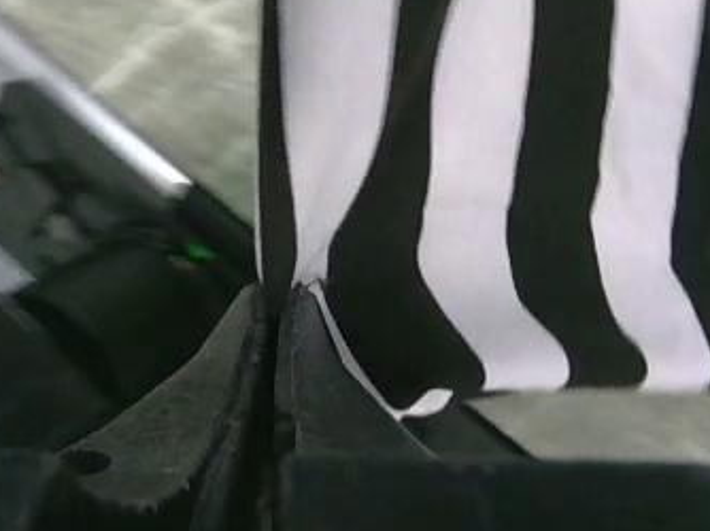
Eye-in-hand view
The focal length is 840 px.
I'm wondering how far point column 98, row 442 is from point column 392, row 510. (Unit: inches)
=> ~2.2 inches
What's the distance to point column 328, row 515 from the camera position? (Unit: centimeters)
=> ~3.3 centimeters
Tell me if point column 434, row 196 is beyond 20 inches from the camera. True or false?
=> false
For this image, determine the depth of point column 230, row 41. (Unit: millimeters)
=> ~265 millimeters
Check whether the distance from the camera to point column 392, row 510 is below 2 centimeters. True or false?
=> false
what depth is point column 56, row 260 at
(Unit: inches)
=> ~12.5 inches
